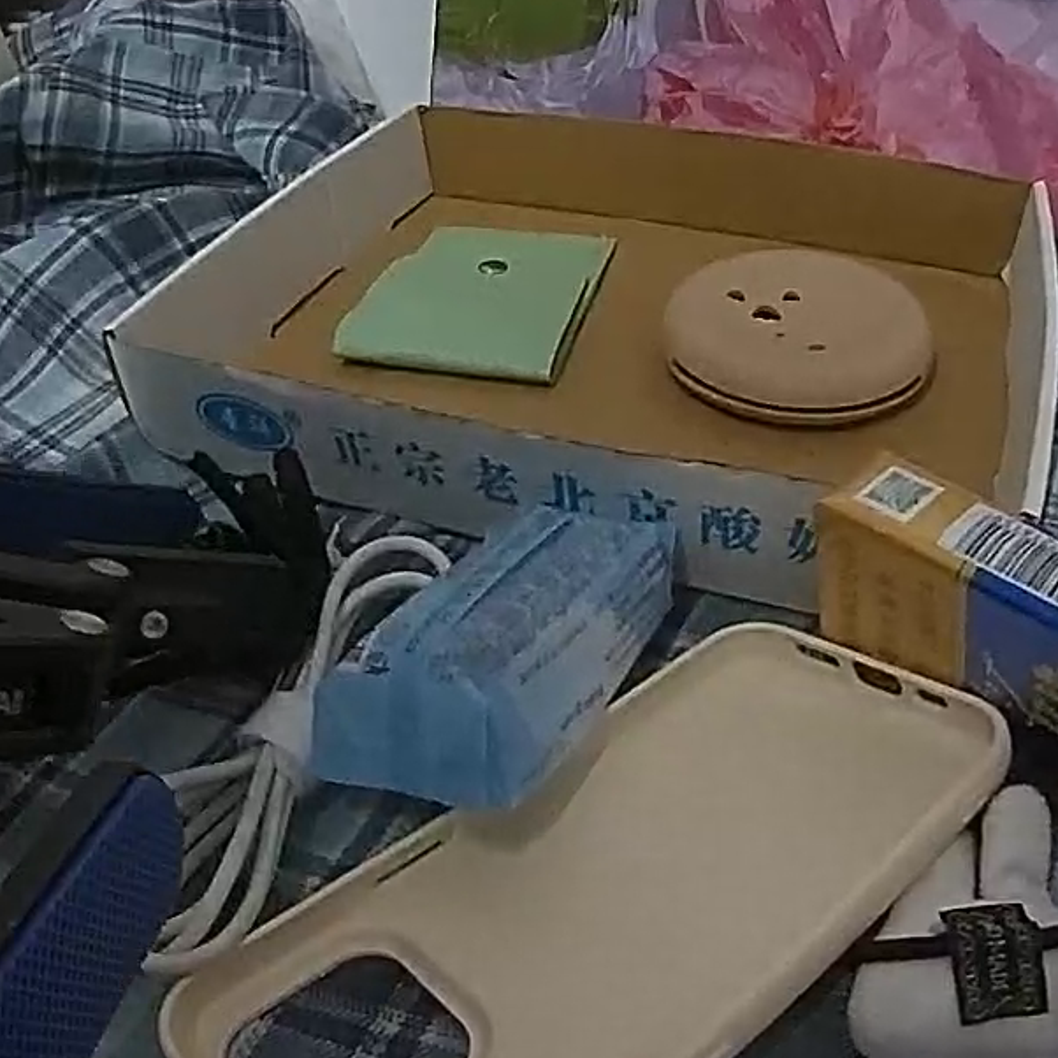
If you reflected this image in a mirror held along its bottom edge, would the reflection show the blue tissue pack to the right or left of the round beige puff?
left
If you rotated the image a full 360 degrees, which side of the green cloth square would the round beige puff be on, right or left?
right
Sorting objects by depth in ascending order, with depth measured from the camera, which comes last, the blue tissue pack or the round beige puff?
the round beige puff
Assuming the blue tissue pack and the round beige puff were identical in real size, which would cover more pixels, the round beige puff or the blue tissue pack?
the blue tissue pack
